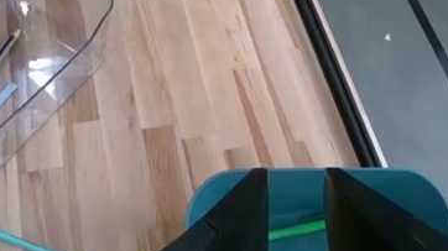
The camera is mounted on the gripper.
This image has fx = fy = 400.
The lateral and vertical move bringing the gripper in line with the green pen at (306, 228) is 41 mm right and 240 mm down.
